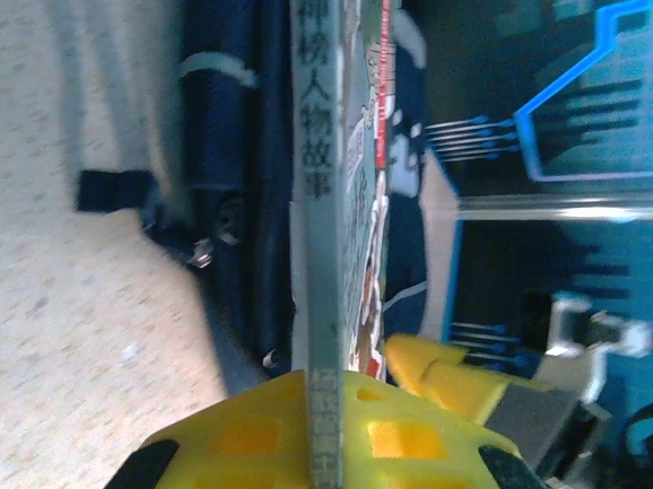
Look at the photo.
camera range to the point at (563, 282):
83.2 centimetres
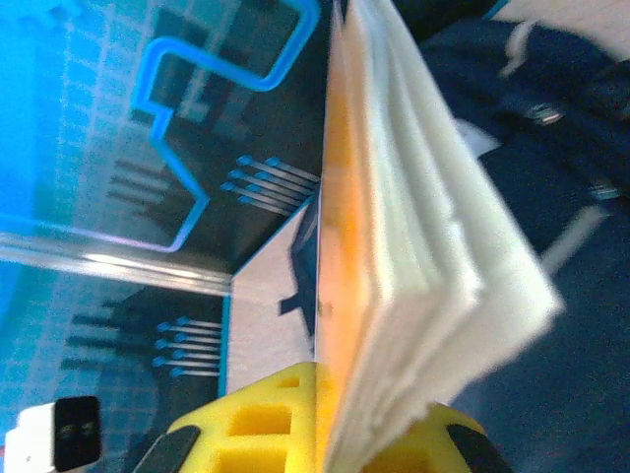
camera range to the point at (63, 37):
41.8 centimetres
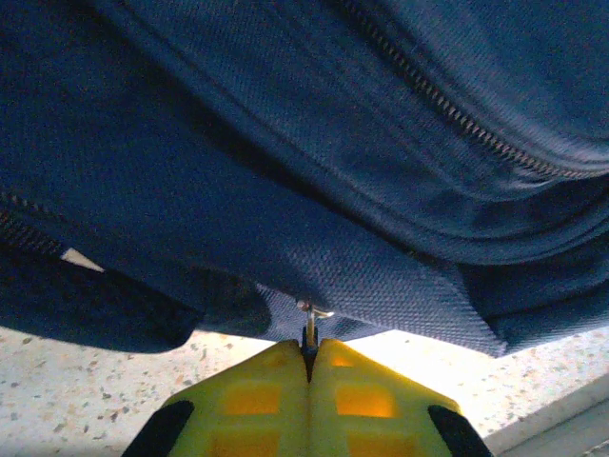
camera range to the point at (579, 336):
17.1 centimetres
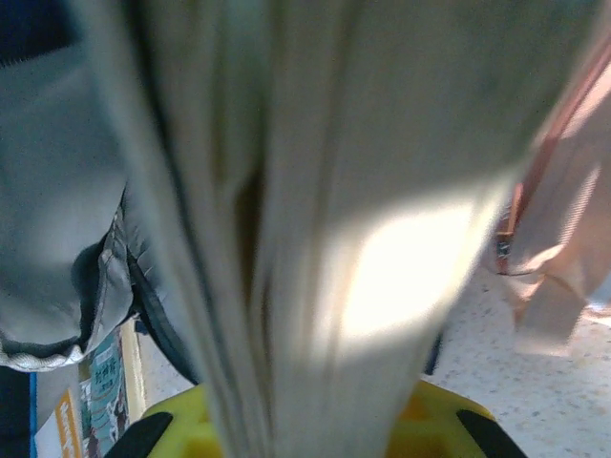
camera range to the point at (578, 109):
19.7 centimetres
